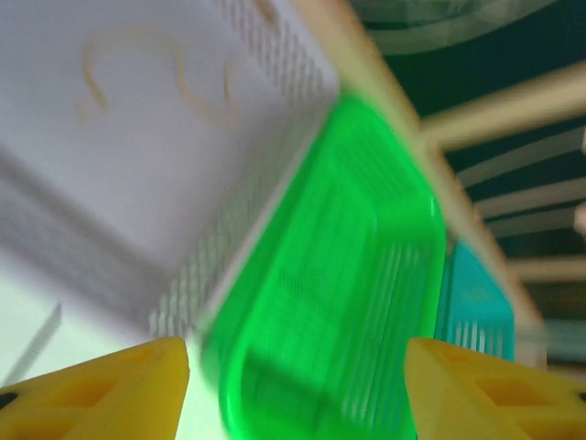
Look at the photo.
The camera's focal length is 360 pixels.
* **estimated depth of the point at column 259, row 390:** 36.9 cm.
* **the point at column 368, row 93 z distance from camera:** 45.9 cm.
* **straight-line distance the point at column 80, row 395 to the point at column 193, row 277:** 23.4 cm.
